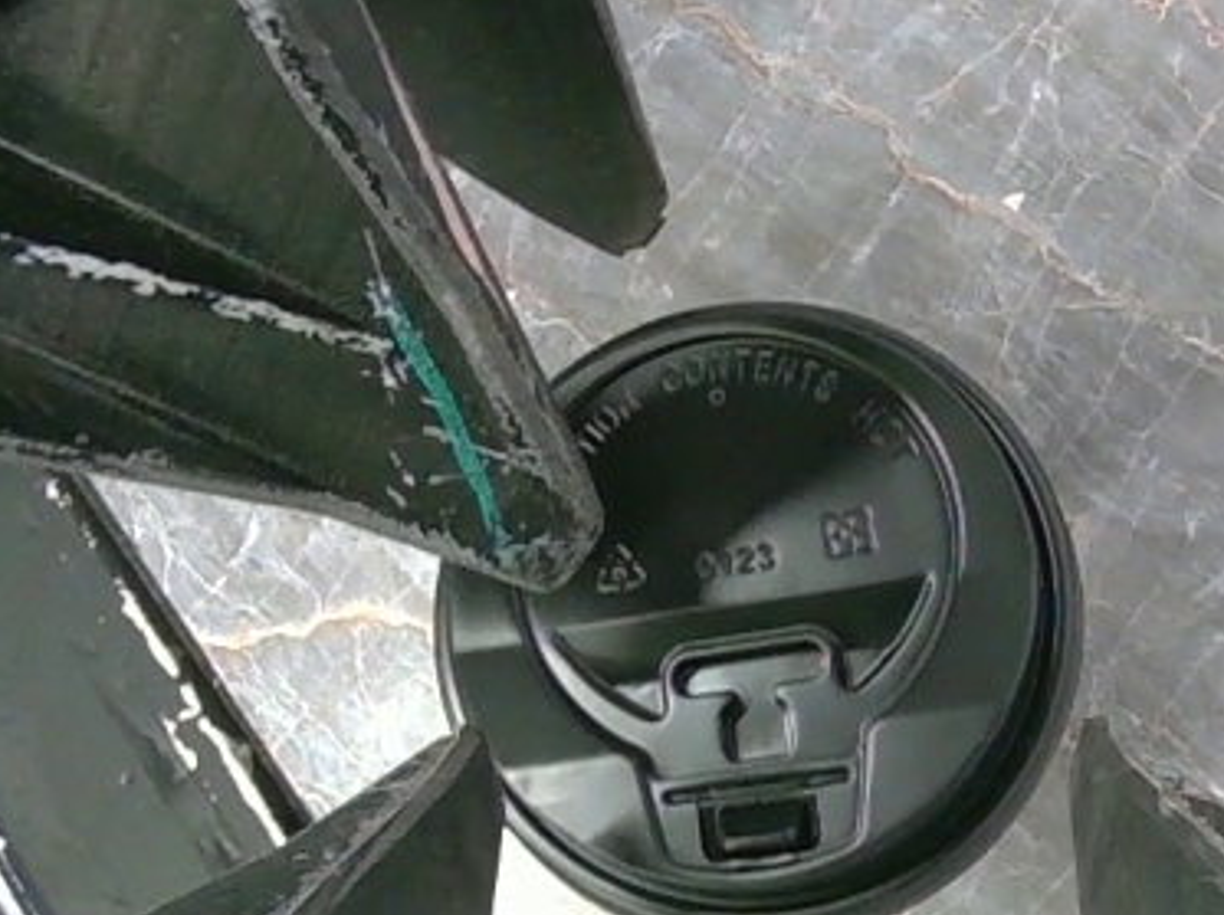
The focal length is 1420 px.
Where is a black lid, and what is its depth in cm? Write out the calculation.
Location: (769, 700)
Edges: (606, 903), (931, 355)
Size in the image = sqrt((931 - 606)^2 + (903 - 355)^2) = 637 px
Real size ≈ 8.5 cm
Depth = focal length * real size / size in the image = 1420 * 8.5 / 637 = 18.9 cm
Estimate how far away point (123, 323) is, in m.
0.141
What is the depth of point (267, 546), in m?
0.339
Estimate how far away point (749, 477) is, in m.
0.188
